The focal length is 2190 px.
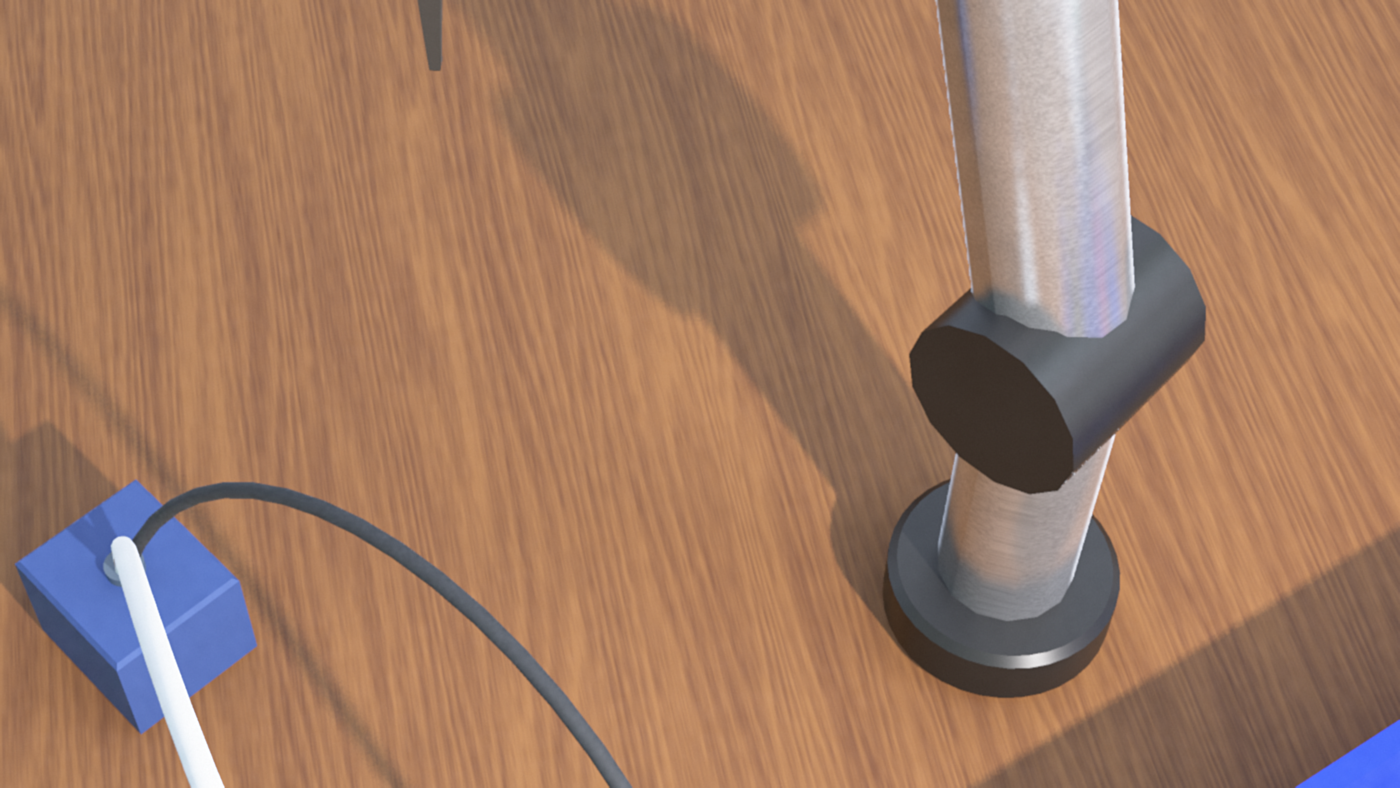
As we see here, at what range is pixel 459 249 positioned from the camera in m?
1.156

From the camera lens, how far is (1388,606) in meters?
1.035

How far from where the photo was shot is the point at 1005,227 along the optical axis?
80.3cm

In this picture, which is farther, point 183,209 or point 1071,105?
point 183,209

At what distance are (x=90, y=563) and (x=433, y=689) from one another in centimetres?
16.2

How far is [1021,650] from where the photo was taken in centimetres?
97.6

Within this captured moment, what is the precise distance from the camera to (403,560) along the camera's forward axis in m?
0.771

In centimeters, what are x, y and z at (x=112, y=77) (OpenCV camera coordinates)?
(-32.9, -17.7, 122.7)

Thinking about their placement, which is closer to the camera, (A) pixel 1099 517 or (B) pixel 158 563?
(B) pixel 158 563

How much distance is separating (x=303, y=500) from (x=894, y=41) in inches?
22.46

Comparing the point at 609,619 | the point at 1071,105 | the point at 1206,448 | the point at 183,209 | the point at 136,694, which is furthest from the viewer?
the point at 183,209

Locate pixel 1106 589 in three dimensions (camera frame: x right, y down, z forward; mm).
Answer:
(185, 89, 996)

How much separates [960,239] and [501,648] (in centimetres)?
49.9

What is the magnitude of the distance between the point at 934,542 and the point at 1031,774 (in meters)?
0.114

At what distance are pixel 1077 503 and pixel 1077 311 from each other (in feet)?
0.406

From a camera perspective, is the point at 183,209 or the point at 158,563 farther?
the point at 183,209

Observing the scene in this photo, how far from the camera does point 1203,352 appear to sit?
1125 mm

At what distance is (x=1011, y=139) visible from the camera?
0.772 metres

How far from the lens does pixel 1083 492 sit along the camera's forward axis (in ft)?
3.004

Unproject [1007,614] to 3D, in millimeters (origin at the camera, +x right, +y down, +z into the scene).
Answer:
(138, 99, 981)

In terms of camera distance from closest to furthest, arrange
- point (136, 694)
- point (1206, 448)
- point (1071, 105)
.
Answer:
1. point (1071, 105)
2. point (136, 694)
3. point (1206, 448)

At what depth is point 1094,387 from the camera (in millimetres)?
833

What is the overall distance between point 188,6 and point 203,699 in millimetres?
457
